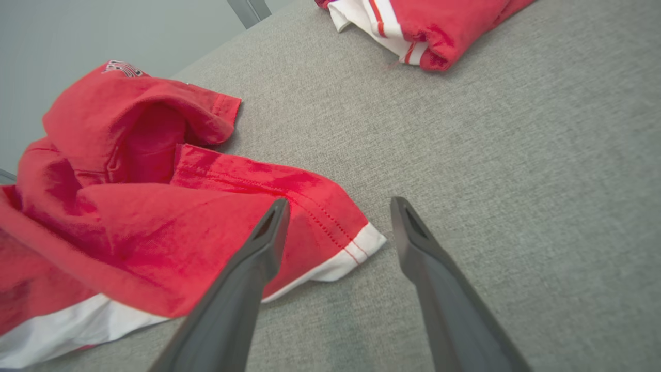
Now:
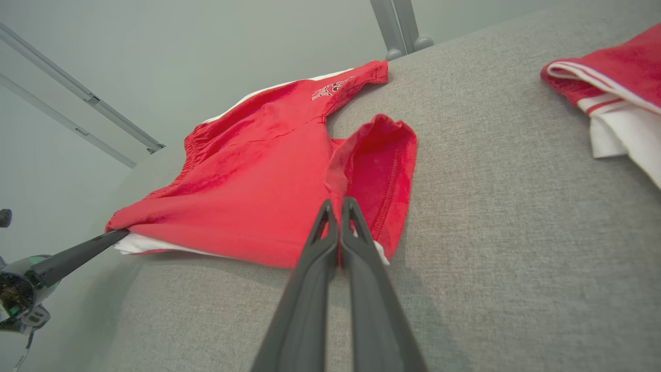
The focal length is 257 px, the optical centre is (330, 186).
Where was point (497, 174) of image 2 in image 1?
[288, 61]
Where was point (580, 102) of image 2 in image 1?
[327, 5]
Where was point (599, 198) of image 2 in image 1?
[338, 49]
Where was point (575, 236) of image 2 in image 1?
[324, 71]
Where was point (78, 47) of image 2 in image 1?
out of view
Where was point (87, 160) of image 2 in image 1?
out of view
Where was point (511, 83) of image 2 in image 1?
[303, 14]
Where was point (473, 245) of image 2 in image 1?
[272, 99]
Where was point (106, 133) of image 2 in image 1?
out of view
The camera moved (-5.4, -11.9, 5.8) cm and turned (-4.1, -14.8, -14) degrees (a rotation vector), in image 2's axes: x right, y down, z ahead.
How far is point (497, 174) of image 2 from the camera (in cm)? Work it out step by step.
Match in image 1: (288, 61)
Lens distortion: small
Without the rotation = (288, 61) rotated by (4.1, 14.8, 14) degrees = (389, 38)
Disparity in y = 38 - 174 = -136 px
Pixels from centre = 38 - 186 = -148 px
Depth = (focal length × move down - pixels from centre × move ahead) / disparity = (257 × (-11.9) - (-148) × 5.8) / (-136) = (-3058.3 - (-858.4)) / (-136) = -2199.9 / (-136) = 16.2 cm
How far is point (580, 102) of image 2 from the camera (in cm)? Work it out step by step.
Match in image 1: (327, 5)
Lens distortion: too large to triangulate
Depth by eye ≈ 14.8 cm
